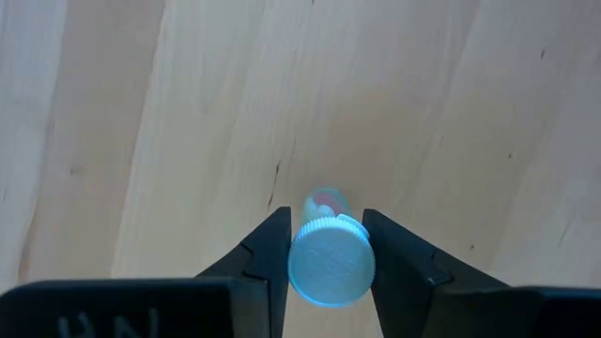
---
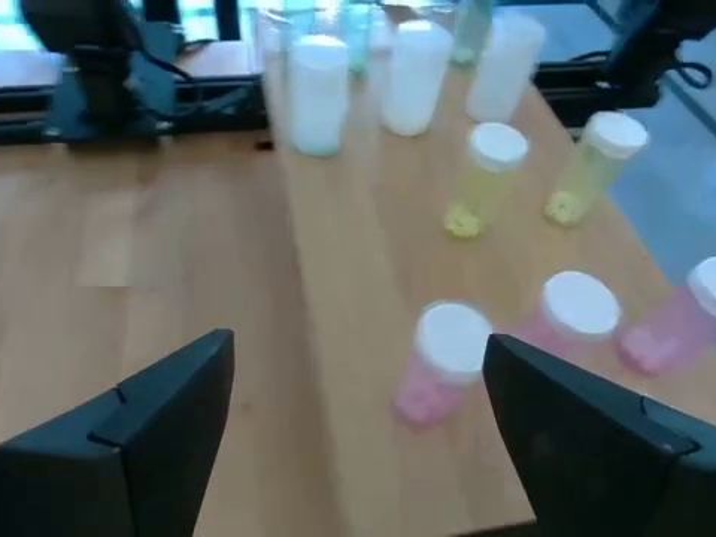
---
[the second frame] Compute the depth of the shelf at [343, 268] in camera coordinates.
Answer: 0.251 m
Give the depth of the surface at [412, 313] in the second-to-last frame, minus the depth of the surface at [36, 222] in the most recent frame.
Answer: -0.353 m
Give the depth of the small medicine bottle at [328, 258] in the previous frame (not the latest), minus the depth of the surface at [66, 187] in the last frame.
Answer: -0.360 m
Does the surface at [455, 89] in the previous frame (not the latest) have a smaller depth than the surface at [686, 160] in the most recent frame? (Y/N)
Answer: Y
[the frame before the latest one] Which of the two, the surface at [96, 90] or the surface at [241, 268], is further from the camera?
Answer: the surface at [96, 90]
